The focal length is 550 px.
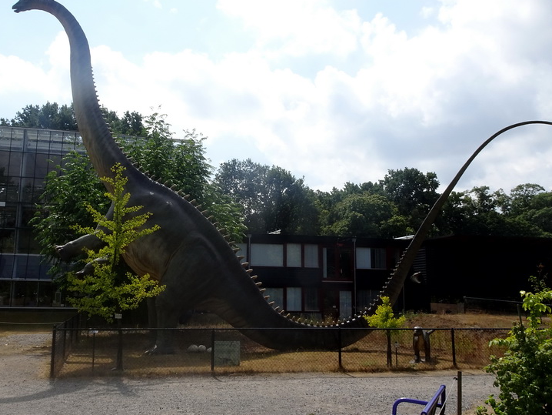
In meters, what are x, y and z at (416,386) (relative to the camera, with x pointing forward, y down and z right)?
(10.83, 3.46, 2.71)

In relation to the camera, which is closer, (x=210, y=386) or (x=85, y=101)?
(x=210, y=386)

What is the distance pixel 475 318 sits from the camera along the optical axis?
76.6ft

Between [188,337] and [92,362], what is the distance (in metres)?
4.27

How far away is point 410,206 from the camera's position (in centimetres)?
6757

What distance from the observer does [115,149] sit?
577 inches

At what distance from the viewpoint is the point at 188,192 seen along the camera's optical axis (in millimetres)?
20544

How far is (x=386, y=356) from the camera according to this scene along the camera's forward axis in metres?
14.5

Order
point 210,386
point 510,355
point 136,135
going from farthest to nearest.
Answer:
point 136,135, point 210,386, point 510,355

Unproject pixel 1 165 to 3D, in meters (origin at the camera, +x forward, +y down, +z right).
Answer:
(32.92, -2.57, -17.04)

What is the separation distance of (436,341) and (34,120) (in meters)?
58.7

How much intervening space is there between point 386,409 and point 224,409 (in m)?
2.59

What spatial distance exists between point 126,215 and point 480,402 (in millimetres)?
9336

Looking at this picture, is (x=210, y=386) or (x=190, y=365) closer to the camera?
(x=210, y=386)

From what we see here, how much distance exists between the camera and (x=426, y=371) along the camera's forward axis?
12608 millimetres

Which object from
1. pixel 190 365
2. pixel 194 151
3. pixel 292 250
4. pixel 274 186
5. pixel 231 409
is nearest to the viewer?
pixel 231 409

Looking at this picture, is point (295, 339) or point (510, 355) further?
point (295, 339)

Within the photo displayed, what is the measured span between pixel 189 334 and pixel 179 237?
3472 millimetres

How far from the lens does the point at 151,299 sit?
1487cm

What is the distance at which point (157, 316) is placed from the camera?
46.6 feet

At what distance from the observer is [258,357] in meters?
13.9

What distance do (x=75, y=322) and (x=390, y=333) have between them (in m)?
8.69

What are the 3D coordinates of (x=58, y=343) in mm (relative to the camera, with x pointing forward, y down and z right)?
(11684, 2956, -4741)
